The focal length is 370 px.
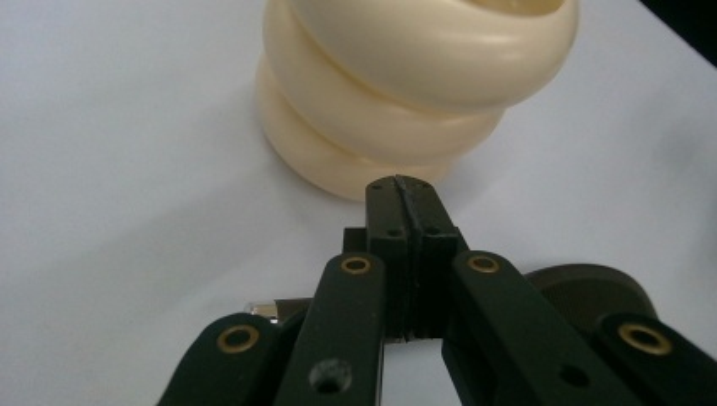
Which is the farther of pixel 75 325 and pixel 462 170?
pixel 462 170

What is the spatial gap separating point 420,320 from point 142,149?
134 millimetres

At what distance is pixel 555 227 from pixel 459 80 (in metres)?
0.15

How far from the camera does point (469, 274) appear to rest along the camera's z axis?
70 mm

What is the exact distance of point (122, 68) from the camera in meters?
0.16

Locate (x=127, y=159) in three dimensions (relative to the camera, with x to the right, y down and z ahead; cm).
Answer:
(-9.4, -1.8, 14.8)

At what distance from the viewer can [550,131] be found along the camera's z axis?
0.25 meters

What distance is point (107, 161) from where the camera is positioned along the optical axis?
145mm

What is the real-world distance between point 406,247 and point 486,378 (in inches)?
1.12

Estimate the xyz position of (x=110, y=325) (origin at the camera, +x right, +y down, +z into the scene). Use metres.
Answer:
(-0.084, 0.041, 0.123)

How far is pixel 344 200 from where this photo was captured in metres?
0.17

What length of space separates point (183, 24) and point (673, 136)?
1.182ft

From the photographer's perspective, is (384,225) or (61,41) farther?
(61,41)

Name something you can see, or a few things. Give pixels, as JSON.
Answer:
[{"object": "handle", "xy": [266, 308]}]

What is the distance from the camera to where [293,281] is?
149 millimetres

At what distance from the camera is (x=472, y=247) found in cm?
18.5

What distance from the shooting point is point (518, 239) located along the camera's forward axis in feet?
0.64

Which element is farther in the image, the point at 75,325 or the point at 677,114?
the point at 677,114
